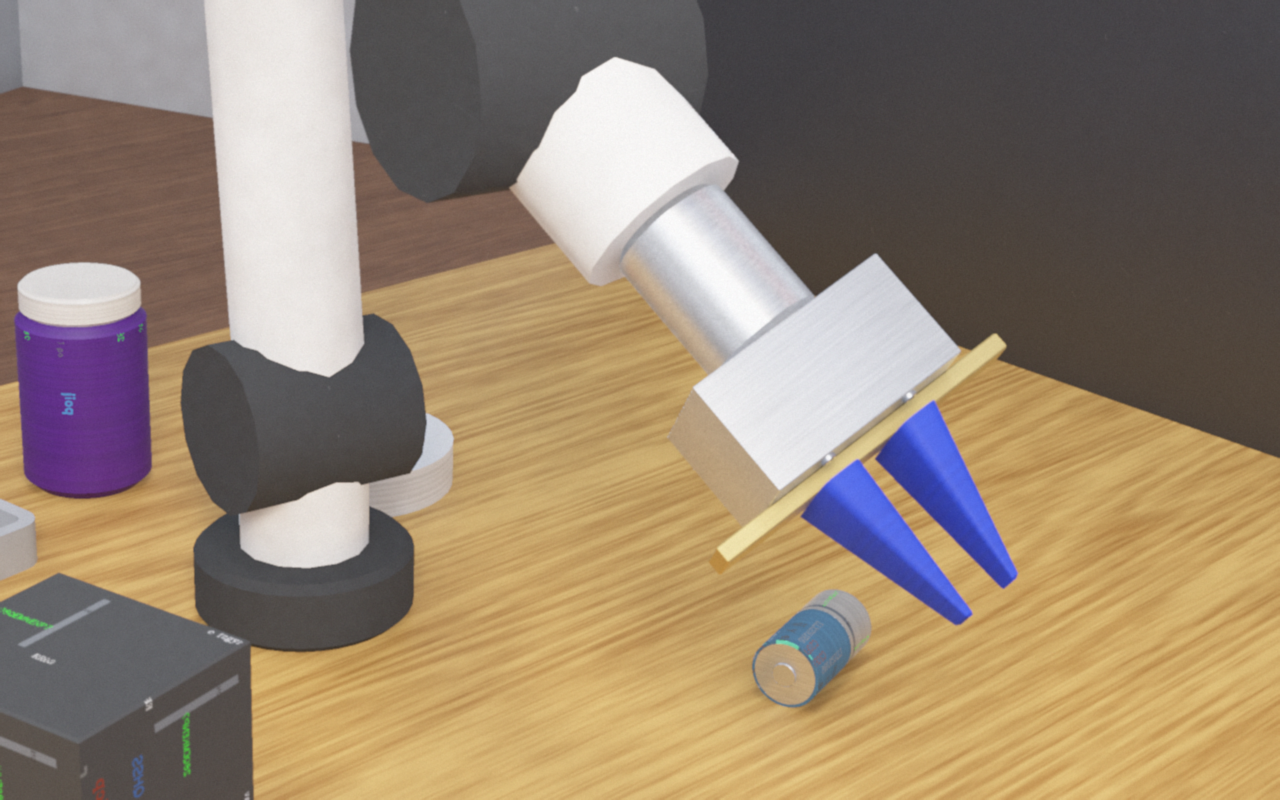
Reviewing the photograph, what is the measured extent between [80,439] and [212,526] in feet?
0.415

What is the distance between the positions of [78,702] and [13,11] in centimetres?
480.5

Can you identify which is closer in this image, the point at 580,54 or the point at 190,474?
the point at 580,54

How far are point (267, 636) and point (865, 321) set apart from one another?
0.439m

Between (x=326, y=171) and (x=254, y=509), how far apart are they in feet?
0.514

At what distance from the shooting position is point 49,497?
1.176 meters

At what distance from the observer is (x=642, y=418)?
1.316 metres

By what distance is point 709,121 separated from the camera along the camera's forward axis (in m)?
1.567

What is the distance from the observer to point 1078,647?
1.074 m

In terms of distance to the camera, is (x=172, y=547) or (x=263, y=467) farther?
(x=172, y=547)

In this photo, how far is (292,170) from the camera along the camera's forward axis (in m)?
0.978

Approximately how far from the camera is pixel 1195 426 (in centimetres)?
134.1

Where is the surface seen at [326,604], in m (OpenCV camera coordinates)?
(-0.144, 0.094, 1.022)

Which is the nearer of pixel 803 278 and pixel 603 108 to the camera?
pixel 603 108

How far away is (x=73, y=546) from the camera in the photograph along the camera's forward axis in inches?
44.25

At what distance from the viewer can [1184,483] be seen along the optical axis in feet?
4.148

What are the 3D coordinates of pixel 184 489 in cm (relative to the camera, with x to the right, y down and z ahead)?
(-24.4, 4.8, 119.4)
